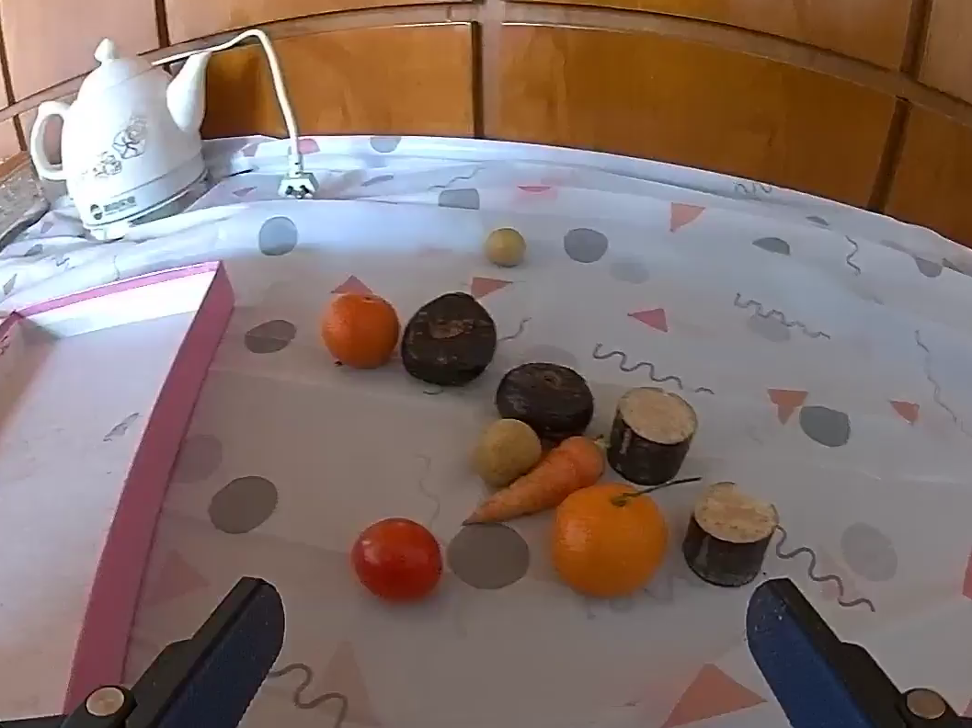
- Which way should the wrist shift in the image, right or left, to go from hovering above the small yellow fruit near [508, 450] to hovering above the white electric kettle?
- left
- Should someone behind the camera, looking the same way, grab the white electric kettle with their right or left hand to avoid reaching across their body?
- left
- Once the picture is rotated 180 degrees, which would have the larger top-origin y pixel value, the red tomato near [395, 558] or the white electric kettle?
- the white electric kettle
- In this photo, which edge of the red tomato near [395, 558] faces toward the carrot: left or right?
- right
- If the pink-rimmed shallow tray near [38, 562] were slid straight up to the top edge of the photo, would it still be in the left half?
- yes
